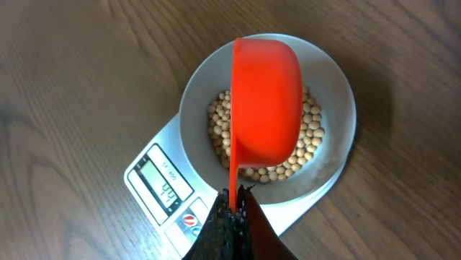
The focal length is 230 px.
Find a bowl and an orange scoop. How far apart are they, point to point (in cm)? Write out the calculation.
Bowl: at (324, 78), depth ≈ 16.4 cm
Orange scoop: at (266, 90), depth ≈ 9.3 cm
Gap in the image plane ≈ 5.6 cm
Depth gap = 16.4 - 9.3 = 7.1 cm
Total distance = √(gap in the image plane² + depth gap²) = √(5.6² + 7.1²) = 9.0 cm
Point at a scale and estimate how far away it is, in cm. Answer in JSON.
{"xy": [175, 197], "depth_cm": 23.4}
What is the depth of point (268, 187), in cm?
17.9
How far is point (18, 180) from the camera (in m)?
0.318
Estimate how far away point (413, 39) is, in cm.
21.8
